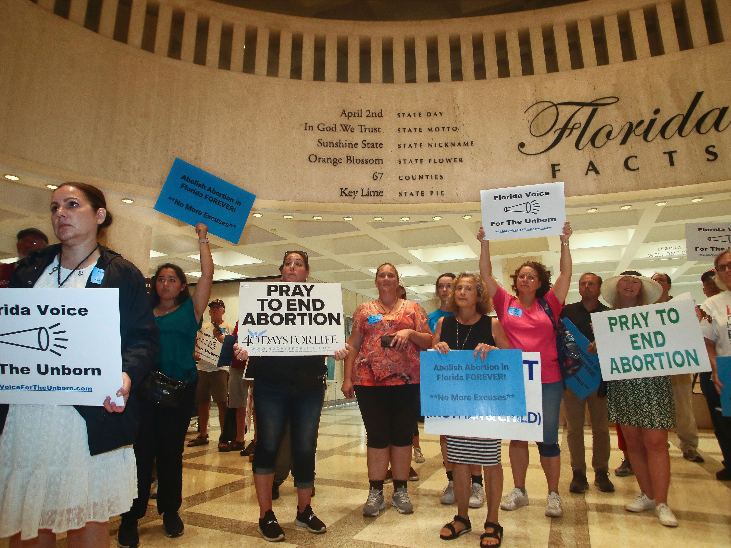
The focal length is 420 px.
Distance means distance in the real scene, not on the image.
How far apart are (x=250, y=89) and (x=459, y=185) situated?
108 inches

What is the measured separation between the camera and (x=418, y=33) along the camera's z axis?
18.1 feet

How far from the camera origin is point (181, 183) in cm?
298

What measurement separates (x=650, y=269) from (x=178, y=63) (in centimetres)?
1056

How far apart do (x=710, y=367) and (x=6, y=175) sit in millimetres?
5987

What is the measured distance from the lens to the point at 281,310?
2.54 metres

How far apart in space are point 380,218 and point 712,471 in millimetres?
4169

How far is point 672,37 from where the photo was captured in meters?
4.84

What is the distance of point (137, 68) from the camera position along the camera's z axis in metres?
4.68

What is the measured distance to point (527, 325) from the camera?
101 inches

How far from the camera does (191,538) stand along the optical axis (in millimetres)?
2275

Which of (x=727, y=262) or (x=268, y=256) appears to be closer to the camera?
(x=727, y=262)

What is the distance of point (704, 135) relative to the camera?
453 centimetres

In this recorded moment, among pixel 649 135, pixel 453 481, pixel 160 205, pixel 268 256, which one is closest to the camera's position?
pixel 453 481

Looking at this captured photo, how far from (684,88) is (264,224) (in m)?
5.38

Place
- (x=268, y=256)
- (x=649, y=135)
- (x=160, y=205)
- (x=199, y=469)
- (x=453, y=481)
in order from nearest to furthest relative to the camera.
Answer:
(x=453, y=481)
(x=160, y=205)
(x=199, y=469)
(x=649, y=135)
(x=268, y=256)

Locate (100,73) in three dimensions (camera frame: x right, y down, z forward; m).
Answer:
(-2.79, -2.11, 4.47)

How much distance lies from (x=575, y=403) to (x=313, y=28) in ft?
17.2

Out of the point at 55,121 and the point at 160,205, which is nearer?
the point at 160,205

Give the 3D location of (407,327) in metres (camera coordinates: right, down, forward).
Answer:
(0.27, 0.35, 2.72)

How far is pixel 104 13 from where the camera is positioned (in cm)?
463

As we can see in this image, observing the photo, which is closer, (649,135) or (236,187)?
(236,187)

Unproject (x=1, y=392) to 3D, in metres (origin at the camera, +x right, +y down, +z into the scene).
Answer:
(-1.10, 0.36, 1.29)
